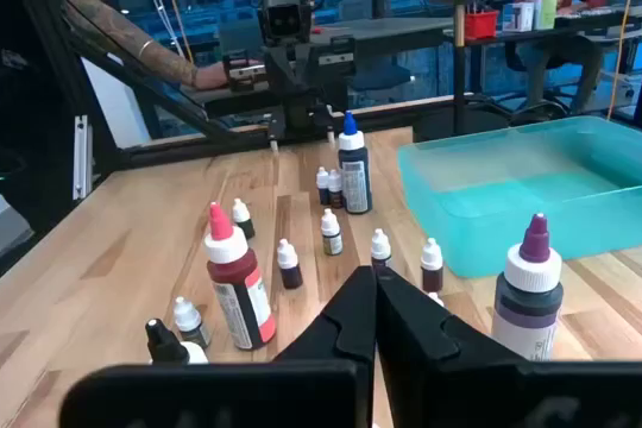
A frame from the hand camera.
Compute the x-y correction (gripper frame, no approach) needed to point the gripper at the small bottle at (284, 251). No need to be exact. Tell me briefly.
Shift 0.06 meters left and 0.10 meters down.

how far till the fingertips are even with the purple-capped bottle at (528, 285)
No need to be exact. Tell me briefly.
Approximately 0.08 meters.

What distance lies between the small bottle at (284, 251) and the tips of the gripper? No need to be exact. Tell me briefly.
About 0.25 meters.

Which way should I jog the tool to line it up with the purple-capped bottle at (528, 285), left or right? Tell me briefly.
I'm going with right.

